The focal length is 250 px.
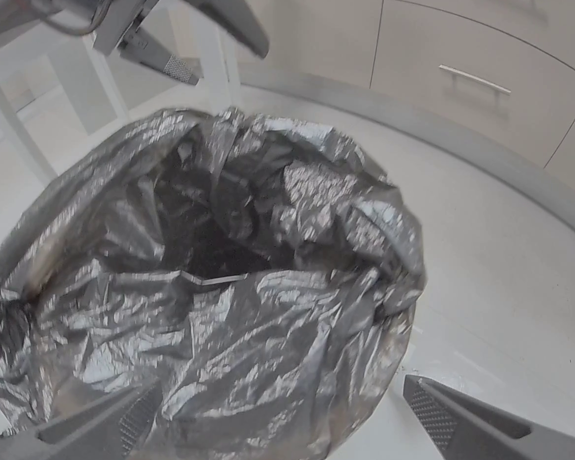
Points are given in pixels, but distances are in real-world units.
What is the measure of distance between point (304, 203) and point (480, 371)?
1.260 feet

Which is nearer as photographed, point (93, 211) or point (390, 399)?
point (93, 211)

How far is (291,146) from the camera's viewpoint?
15.5cm

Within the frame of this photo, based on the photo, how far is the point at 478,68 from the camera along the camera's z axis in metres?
0.405

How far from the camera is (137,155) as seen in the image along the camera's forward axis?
5.66 inches

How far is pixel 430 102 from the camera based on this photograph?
20.65 inches

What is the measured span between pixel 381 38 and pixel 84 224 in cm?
65.6

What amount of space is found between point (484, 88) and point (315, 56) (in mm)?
421

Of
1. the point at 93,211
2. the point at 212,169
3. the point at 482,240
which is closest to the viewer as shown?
the point at 93,211

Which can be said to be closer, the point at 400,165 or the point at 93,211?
the point at 93,211

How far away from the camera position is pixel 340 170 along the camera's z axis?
0.499 ft

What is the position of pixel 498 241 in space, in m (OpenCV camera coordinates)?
(0.437, 0.013, 0.440)

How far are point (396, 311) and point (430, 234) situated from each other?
41.2 centimetres

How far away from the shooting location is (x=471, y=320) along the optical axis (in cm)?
34.3

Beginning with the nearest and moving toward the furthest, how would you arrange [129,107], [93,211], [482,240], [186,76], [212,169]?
[93,211] < [212,169] < [186,76] < [482,240] < [129,107]

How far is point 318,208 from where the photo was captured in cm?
14.7

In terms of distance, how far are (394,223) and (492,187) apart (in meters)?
0.634

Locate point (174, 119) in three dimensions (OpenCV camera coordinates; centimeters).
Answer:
(-8.0, -8.0, 16.6)

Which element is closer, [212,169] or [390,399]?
[212,169]

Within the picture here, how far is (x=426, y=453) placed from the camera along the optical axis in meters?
0.232

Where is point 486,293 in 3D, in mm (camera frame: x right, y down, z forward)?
(349, 102, 371)

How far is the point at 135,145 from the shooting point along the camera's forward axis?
0.479 ft

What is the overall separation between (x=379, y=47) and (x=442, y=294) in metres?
0.543
